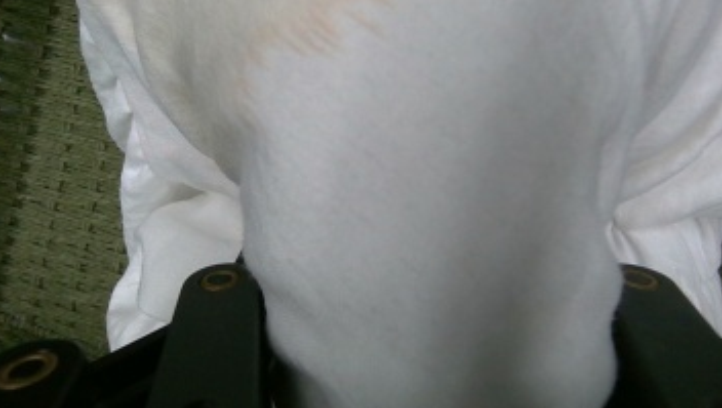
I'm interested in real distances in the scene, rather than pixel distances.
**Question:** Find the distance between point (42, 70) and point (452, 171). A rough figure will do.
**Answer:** approx 0.31 m

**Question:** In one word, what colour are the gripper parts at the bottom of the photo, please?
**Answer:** Black

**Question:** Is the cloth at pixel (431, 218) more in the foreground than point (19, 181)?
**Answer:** yes

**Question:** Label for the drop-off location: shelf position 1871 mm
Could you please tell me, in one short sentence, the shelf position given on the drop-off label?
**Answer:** The shelf position given is 1871 mm.

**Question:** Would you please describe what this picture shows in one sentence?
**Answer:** A close-up view shows white fabric with a faint orange-brown mark bunched between the dark jaws of a gripper, with a green woven surface at the left.

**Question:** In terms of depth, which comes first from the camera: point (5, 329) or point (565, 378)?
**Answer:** The nearer one is point (565, 378).

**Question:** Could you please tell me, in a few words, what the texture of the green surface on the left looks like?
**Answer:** A coarse, woven texture

